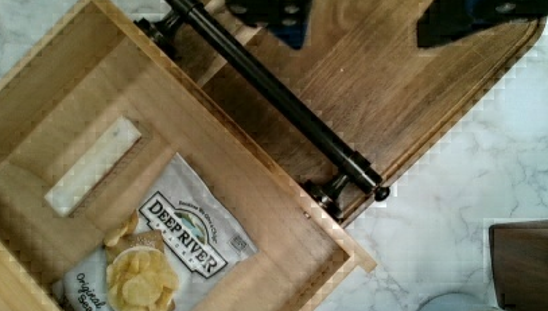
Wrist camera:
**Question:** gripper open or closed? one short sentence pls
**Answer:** The gripper is open, with a gap between its fingers.

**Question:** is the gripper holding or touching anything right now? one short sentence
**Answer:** No, the gripper isn't holding anything.

**Question:** camera to the chips bag at pixel (170,240) distance pls
Tell me briefly.
**Answer:** Its depth is about 16.3 inches.

**Question:** What is the distance between the black bar handle at pixel (278,93) and the spot at pixel (365,78), measured point to point? Tell me briefly.
**Answer:** roughly 4.7 inches

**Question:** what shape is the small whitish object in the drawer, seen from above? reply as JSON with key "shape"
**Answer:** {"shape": "rectangular"}

**Question:** Camera-to-spot at (528,152) range? Tell me briefly.
**Answer:** About 17.6 inches from the camera.

